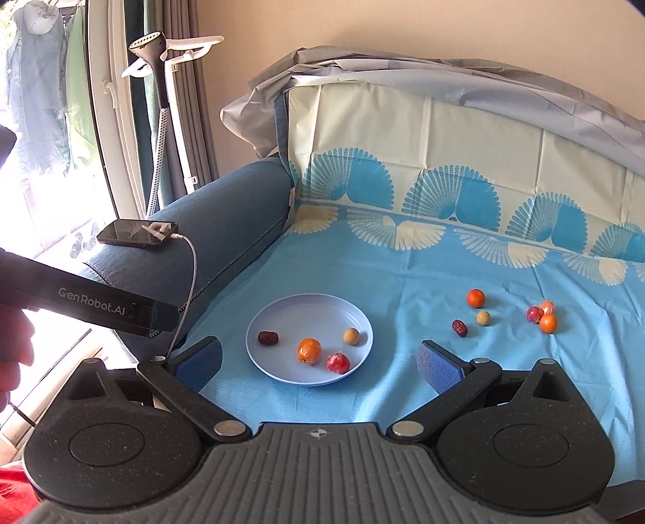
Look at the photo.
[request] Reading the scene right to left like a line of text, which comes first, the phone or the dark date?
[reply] the dark date
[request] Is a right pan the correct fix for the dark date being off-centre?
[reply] yes
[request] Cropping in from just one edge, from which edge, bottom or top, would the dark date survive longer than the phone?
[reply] top
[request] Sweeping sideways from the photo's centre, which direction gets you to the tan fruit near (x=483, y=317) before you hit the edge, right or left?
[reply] right
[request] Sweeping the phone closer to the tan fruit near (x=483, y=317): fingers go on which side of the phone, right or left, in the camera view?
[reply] left
